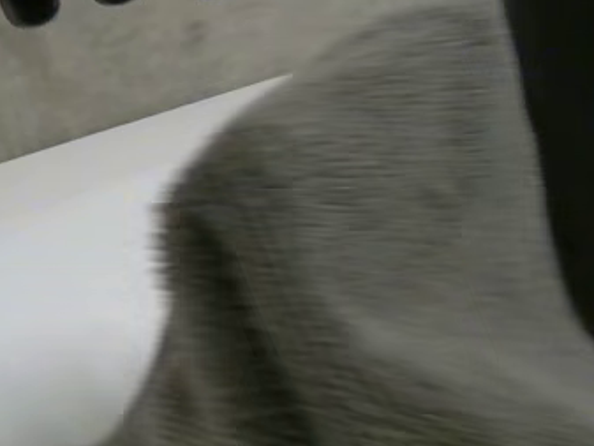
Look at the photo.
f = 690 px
The camera is separated from the spot at pixel column 300, row 57 by 82.2 cm.
The depth of the spot at pixel column 133, row 80 is 70.3 cm.
Out of the spot at pixel column 145, row 52 and the spot at pixel column 289, row 62, the one further from the camera is the spot at pixel column 289, row 62.
